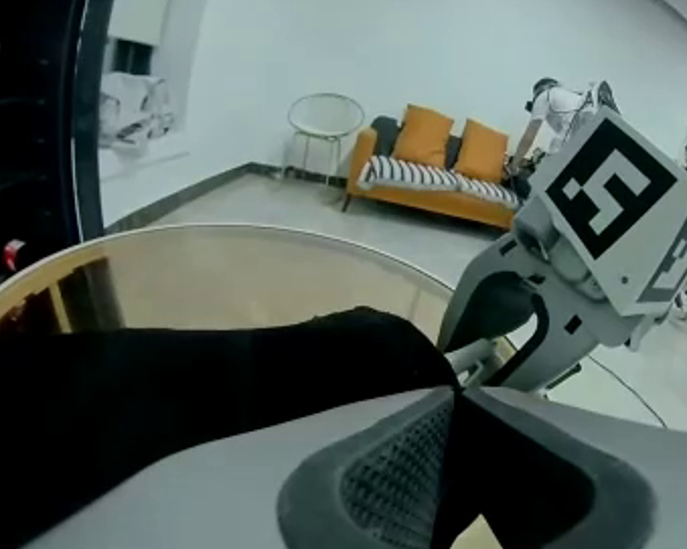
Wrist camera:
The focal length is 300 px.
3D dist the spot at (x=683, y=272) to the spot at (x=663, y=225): 44 millimeters
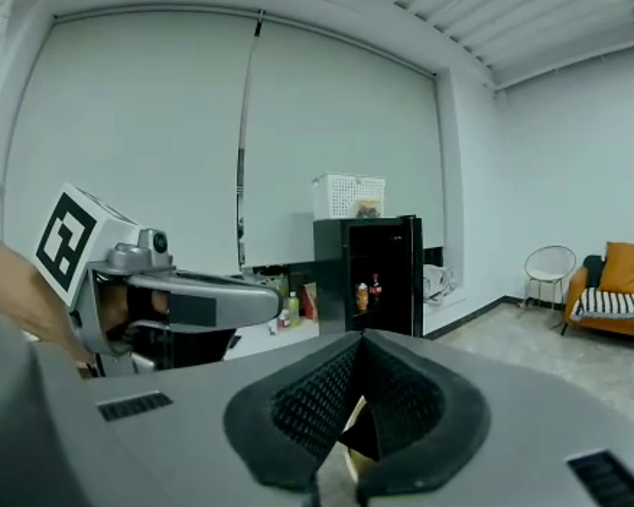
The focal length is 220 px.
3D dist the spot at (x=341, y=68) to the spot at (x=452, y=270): 1942 millimeters
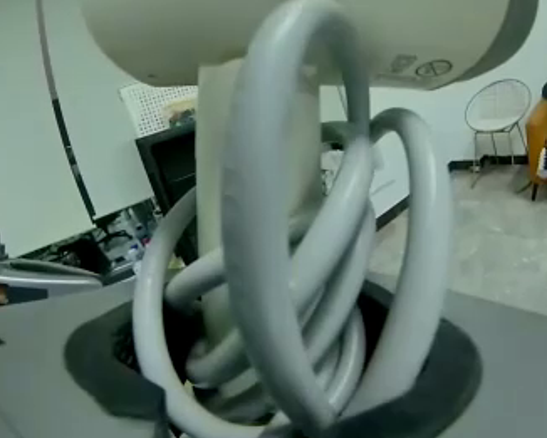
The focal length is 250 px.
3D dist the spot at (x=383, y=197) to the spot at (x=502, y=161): 1245 millimeters
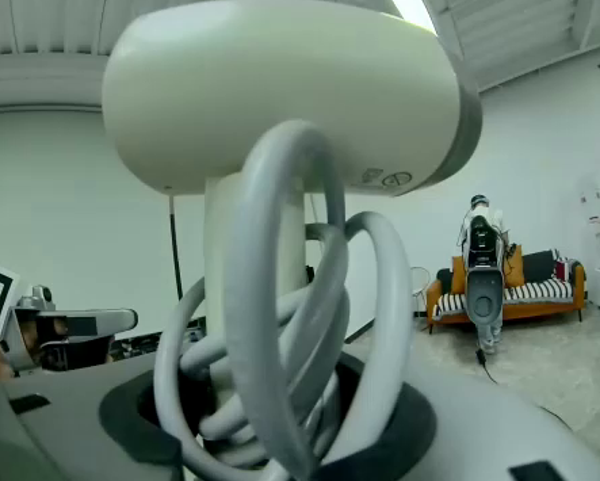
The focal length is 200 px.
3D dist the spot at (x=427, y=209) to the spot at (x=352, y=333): 1942 millimeters
